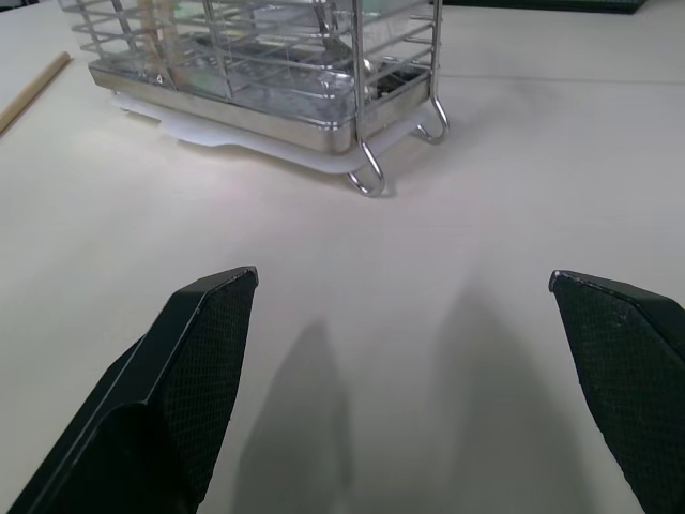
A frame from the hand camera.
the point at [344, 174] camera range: 188 mm
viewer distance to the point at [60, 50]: 406 mm
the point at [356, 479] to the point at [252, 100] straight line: 172 mm
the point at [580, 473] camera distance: 86 mm
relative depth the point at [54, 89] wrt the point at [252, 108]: 112 mm
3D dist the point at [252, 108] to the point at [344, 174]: 56 mm
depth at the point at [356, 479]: 92 mm
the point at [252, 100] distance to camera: 202 mm
